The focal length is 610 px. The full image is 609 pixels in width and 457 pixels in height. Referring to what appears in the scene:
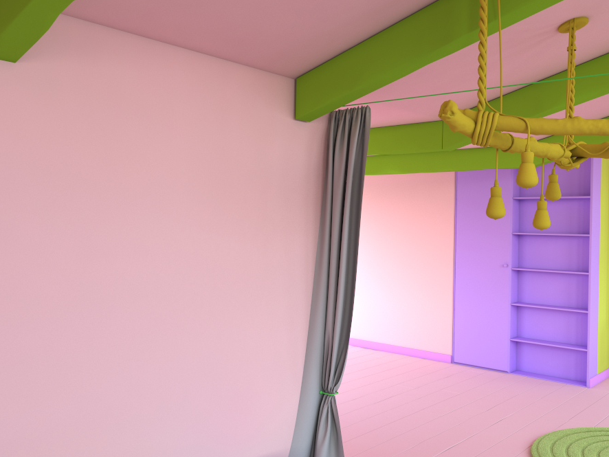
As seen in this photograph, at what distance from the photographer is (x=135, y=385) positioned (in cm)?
326

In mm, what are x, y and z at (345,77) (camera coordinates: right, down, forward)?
(259, -952, 3849)

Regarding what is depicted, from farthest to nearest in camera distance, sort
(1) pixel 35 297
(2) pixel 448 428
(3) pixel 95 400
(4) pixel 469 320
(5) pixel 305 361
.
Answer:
(4) pixel 469 320, (2) pixel 448 428, (5) pixel 305 361, (3) pixel 95 400, (1) pixel 35 297

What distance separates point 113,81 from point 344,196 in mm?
1840

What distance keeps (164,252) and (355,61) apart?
5.44 feet

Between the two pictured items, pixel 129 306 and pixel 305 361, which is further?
pixel 305 361

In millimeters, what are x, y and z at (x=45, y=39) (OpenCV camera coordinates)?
(-1215, -887, 2858)

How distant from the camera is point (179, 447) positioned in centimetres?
349

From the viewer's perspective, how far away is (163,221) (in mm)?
3378

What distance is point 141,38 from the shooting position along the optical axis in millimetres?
3249

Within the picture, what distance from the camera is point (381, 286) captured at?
31.1ft

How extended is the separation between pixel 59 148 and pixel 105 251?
1.83ft

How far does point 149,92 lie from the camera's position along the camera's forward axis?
3.29 metres

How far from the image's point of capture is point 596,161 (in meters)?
7.52

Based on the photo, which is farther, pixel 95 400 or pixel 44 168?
pixel 95 400

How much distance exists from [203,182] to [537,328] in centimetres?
606

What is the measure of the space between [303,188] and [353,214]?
1.31 ft

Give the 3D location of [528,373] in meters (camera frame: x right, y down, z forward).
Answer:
(2.98, 1.93, 8.11)

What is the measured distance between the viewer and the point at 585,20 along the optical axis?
400 cm

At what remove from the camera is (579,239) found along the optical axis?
7760 millimetres

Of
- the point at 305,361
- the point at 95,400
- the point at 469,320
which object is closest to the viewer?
the point at 95,400

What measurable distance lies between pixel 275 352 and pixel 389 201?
5669mm

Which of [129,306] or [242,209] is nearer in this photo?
[129,306]
